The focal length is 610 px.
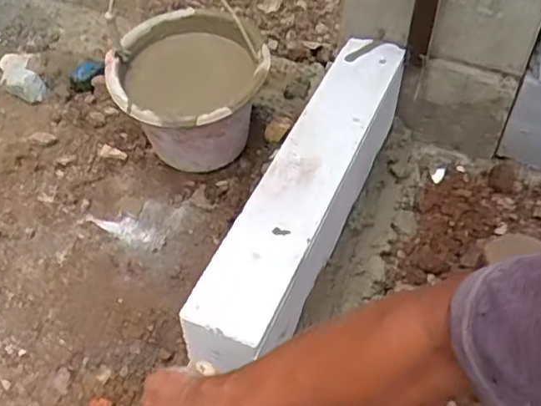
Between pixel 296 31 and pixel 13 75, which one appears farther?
pixel 296 31

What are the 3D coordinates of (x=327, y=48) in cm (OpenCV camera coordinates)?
(13.9, -37.5, 149.6)

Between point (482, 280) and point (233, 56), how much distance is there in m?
0.88

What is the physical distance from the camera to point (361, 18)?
109.8 centimetres

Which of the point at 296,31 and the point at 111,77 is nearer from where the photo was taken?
the point at 111,77

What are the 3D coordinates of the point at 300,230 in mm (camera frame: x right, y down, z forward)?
(38, 35, 794)

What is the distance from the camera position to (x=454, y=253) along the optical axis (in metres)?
1.05

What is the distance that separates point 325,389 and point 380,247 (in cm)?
60.3

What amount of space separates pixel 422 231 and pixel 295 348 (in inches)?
26.16

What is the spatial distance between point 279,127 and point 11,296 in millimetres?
609

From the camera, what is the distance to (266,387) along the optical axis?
48.0 centimetres

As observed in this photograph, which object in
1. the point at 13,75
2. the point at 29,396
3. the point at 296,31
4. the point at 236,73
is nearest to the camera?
the point at 29,396

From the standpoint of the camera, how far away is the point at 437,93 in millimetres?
1113

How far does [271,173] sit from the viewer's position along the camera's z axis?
33.98 inches

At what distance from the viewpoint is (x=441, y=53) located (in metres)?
1.05

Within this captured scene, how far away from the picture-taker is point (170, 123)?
1.01 metres

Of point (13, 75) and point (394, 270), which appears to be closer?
point (394, 270)

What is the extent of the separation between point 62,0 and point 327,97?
3.547 feet

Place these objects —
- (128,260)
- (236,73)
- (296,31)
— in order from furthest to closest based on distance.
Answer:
(296,31) → (236,73) → (128,260)

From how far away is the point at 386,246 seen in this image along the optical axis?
3.436 feet

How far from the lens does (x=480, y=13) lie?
3.197 ft

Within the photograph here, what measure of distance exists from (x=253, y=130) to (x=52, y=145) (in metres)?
0.41

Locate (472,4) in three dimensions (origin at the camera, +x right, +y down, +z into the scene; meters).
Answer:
(0.317, -0.311, 0.973)
